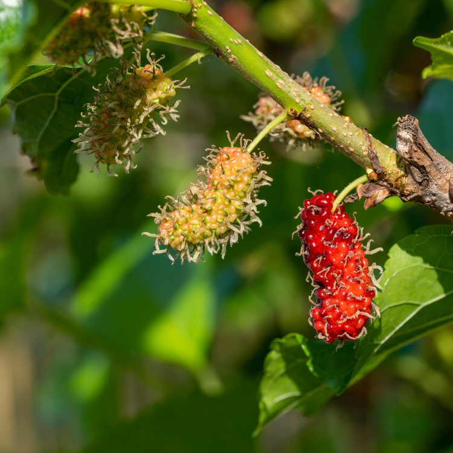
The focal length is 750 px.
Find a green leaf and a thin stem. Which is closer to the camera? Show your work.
Green leaf: at (54, 118), depth: about 14.8 cm
Thin stem: at (176, 40), depth: about 12.6 cm
Comparison: 12.6 < 14.8
Answer: thin stem
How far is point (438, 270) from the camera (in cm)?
13.9
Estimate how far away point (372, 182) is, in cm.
12.5
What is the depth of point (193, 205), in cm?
12.8
